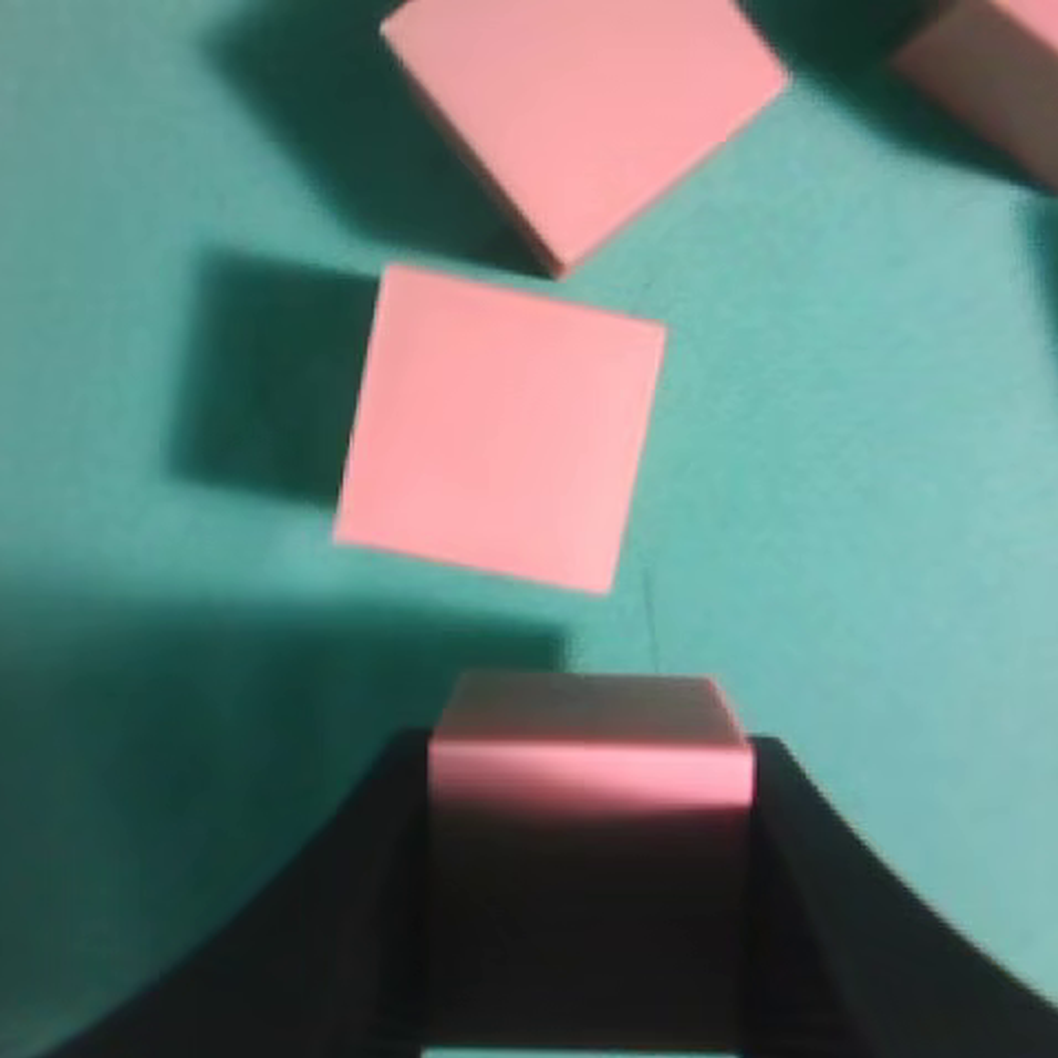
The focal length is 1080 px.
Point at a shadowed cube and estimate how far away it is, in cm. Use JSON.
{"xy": [592, 797], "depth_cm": 9.9}
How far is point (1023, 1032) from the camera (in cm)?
6.9
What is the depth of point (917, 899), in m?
0.08
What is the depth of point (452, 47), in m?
0.11
